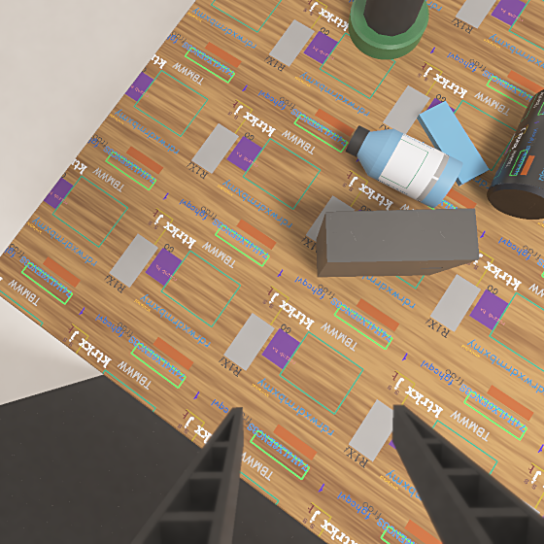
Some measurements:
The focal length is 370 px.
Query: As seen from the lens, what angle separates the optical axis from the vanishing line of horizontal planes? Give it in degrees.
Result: 82
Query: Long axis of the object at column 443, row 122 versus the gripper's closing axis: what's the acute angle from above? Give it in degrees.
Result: 64
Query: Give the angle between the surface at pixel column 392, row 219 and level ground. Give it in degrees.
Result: 0
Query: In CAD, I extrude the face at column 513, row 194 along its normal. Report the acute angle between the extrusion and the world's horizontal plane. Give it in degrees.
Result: 0
